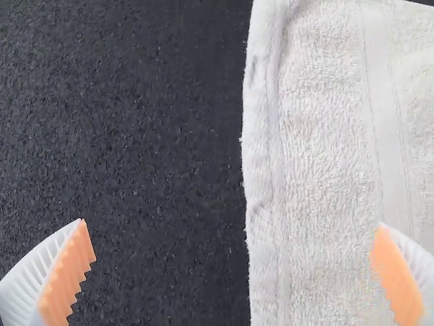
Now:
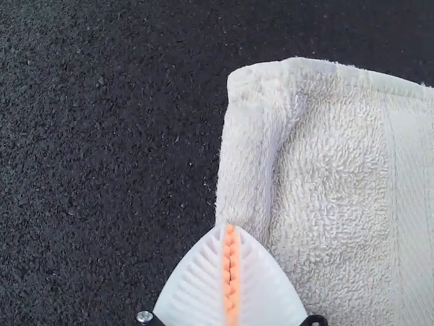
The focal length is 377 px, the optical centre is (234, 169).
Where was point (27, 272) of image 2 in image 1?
[119, 101]
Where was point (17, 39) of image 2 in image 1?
out of view
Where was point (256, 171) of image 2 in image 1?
[271, 37]
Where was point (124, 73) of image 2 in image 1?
out of view
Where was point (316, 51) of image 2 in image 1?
out of view
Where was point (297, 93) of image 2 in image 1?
out of view
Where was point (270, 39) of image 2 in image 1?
out of view
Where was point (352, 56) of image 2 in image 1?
out of view
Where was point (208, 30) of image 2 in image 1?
out of view
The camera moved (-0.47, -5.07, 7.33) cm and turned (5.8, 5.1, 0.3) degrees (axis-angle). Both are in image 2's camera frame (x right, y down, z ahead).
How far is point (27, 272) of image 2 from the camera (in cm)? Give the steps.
Match in image 1: (119, 101)
Lens distortion: too large to triangulate
Estimated depth ≈ 10.3 cm
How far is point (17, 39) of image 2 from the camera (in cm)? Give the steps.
Match in image 1: out of view, so can't triangulate
Estimated depth ≈ 12.5 cm
